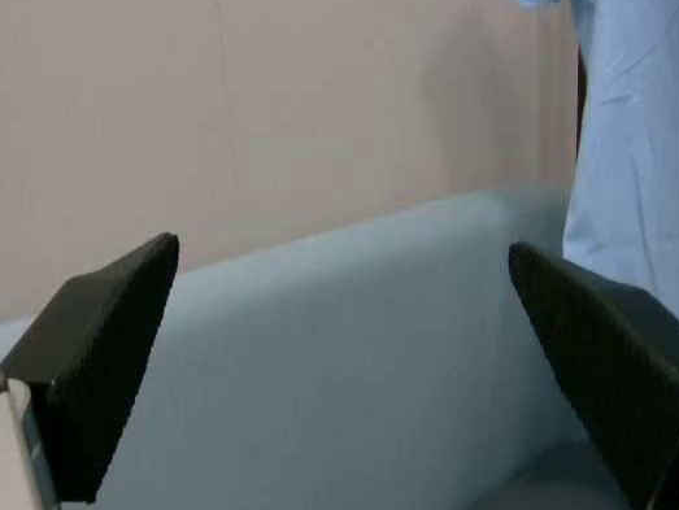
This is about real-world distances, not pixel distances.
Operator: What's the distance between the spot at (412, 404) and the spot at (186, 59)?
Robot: About 50.0 centimeters
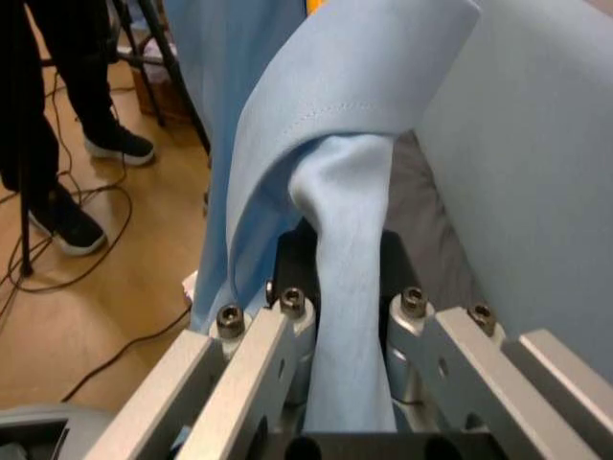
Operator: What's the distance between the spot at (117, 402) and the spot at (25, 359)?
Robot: About 30.8 centimeters
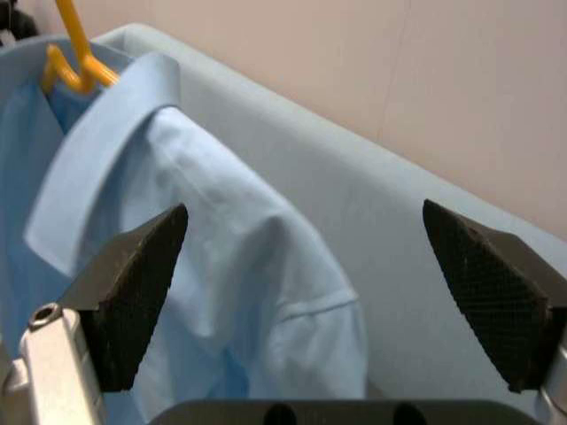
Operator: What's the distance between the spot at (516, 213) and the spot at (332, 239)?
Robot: About 36.3 centimeters
